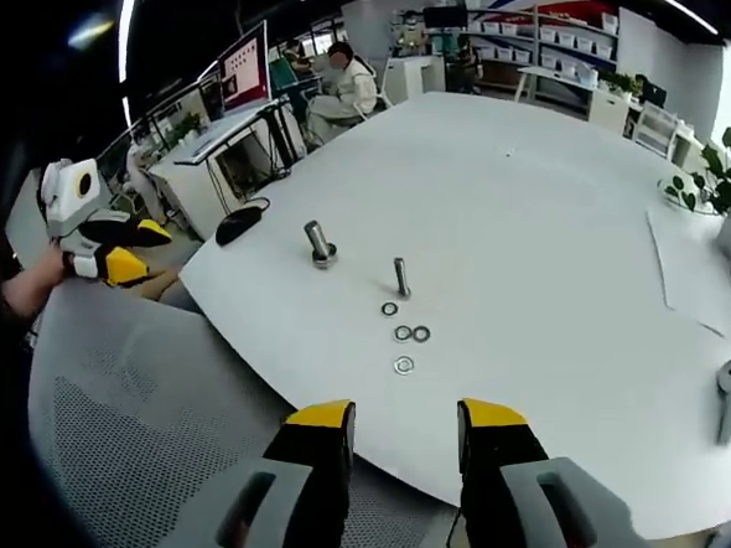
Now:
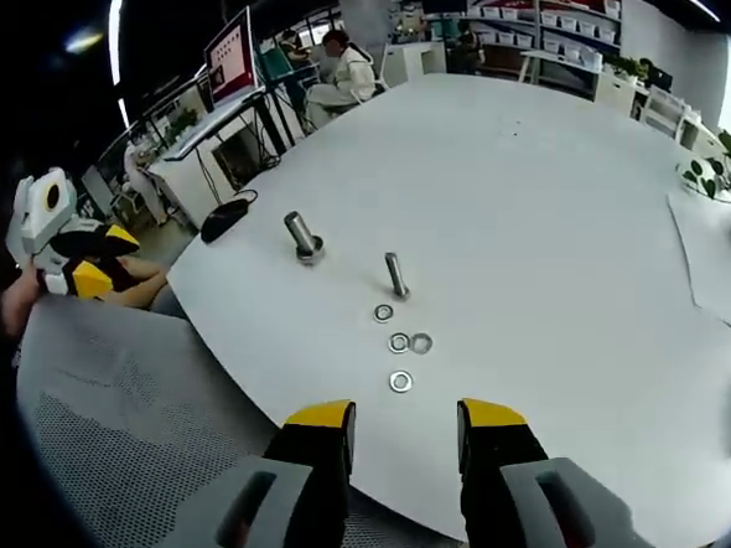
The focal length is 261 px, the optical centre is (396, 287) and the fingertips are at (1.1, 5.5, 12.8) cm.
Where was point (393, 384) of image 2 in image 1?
[396, 368]
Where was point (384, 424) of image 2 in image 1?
[388, 402]
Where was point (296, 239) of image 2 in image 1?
[313, 245]
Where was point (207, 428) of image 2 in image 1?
[220, 412]
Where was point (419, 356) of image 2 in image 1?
[420, 344]
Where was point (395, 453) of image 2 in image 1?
[398, 426]
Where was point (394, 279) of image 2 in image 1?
[400, 281]
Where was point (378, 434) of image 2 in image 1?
[382, 410]
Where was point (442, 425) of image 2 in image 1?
[441, 405]
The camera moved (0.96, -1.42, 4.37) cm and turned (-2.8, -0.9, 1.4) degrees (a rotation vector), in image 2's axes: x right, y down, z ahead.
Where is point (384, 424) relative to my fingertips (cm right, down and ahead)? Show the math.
Same point in image 1: (388, 402)
Lens distortion: too large to triangulate
Depth ≈ 19.3 cm
Right of the camera ≈ -0.9 cm
Down from the camera ≈ 11.2 cm
Offset = (right, down, depth) - fingertips = (-0.9, 11.2, 19.3) - (1.1, 5.5, 12.8) = (-2.0, 5.7, 6.5) cm
Would closing now pinch that exact spot? no
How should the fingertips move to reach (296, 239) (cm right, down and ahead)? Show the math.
Same point in image 1: (313, 245)
Lens distortion: too large to triangulate
Depth ≈ 27.8 cm
Right of the camera ≈ -11.3 cm
Down from the camera ≈ -5.4 cm
Offset = (right, down, depth) - fingertips = (-11.3, -5.4, 27.8) - (1.1, 5.5, 12.8) = (-12.4, -10.9, 15.0) cm
Would closing now pinch that exact spot? no
